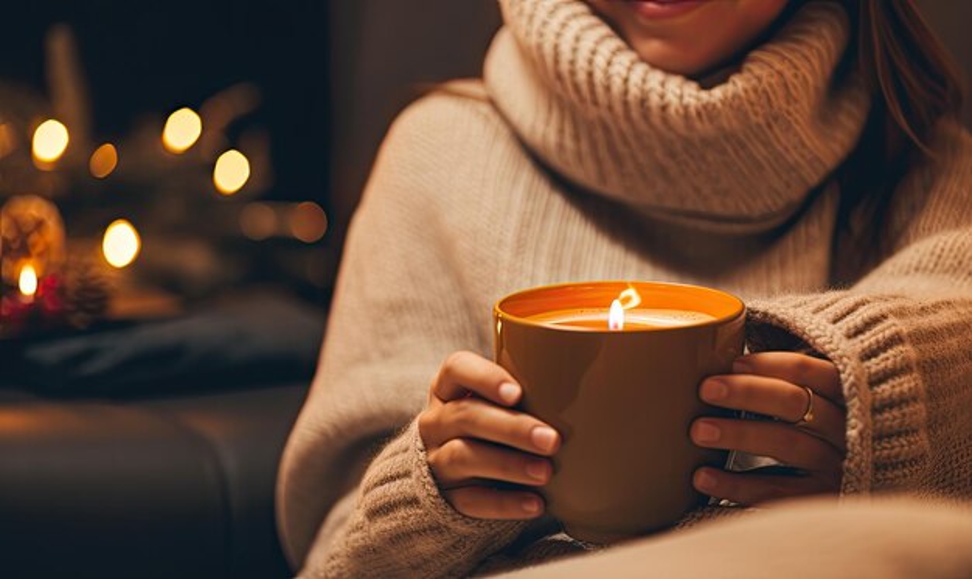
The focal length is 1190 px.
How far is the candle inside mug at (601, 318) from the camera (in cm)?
62.3
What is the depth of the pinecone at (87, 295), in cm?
153.9
